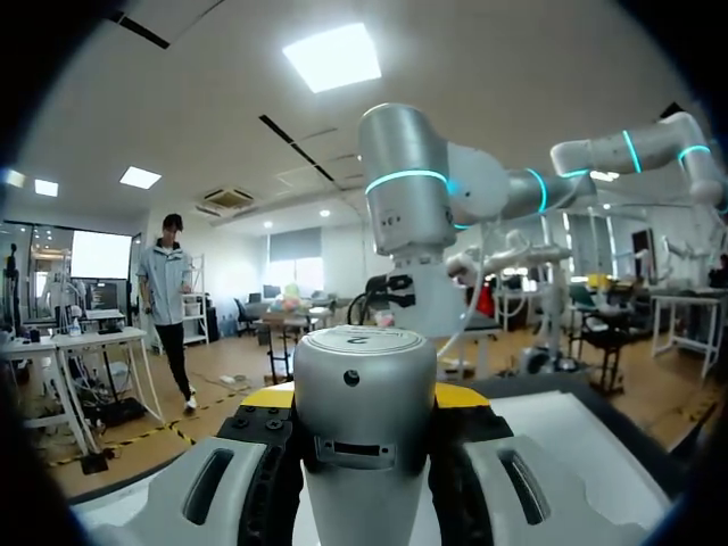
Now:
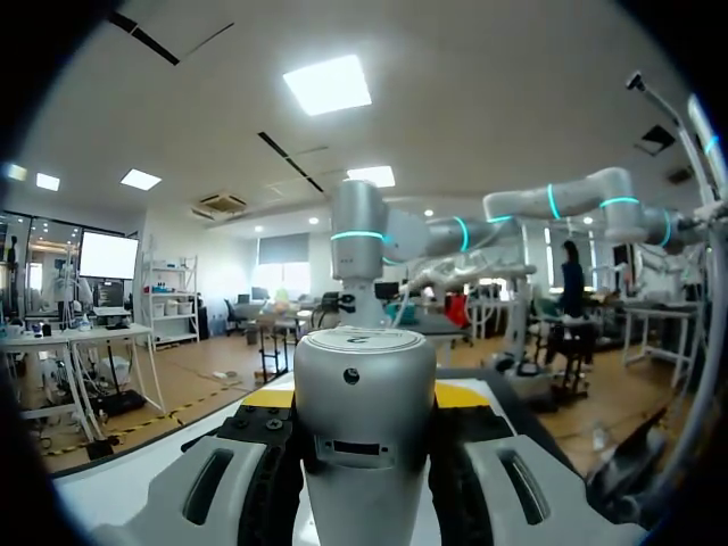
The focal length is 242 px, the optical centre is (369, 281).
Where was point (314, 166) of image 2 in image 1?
[322, 152]
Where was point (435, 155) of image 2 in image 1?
[452, 135]
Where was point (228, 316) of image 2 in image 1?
[238, 316]
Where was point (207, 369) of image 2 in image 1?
[215, 373]
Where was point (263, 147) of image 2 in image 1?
[266, 132]
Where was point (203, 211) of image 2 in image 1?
[208, 207]
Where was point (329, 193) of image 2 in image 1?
[340, 182]
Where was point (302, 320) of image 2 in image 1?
[314, 317]
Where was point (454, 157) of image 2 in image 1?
[472, 137]
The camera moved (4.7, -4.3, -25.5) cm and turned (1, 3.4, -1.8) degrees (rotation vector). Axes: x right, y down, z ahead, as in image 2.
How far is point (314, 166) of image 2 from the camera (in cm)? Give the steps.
Match in image 1: (322, 152)
Lens distortion: too large to triangulate
Estimated depth ~ 283.4 cm
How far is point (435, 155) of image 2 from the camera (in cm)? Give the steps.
Match in image 1: (452, 135)
Lens distortion: too large to triangulate
Estimated depth ~ 256.8 cm
